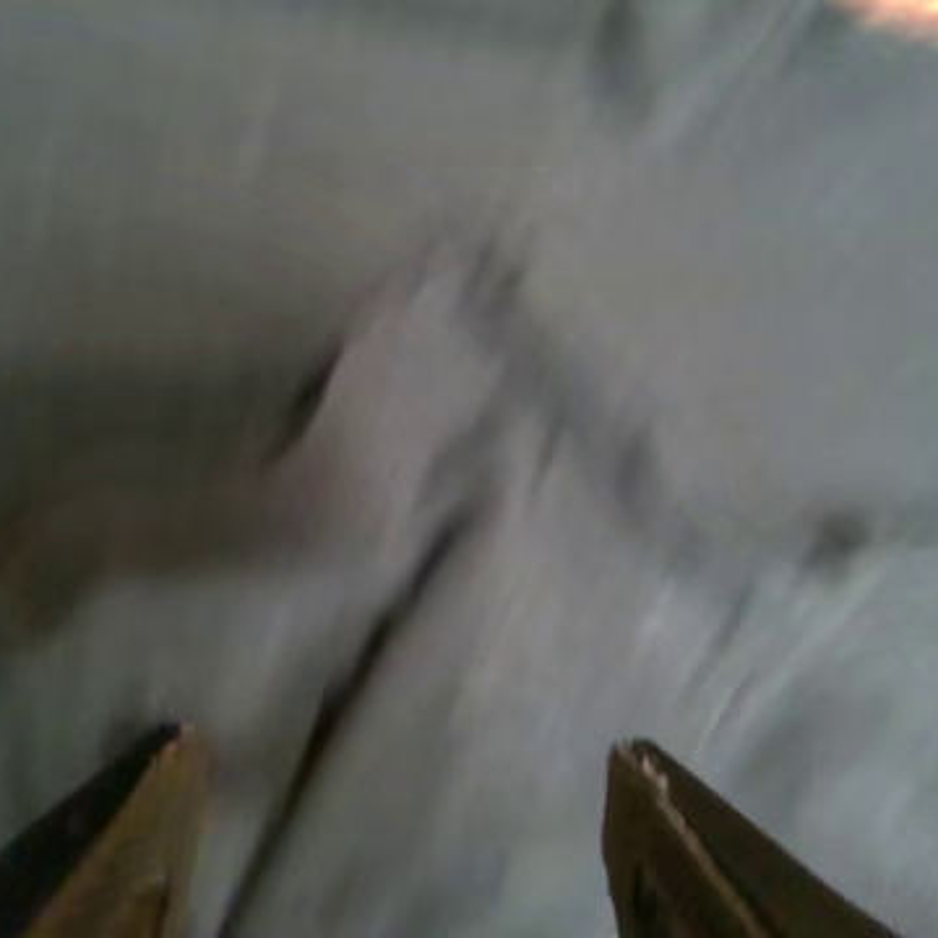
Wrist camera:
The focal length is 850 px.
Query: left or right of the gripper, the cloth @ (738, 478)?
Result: right
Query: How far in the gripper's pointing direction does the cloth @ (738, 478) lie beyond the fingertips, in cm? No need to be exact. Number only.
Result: 8
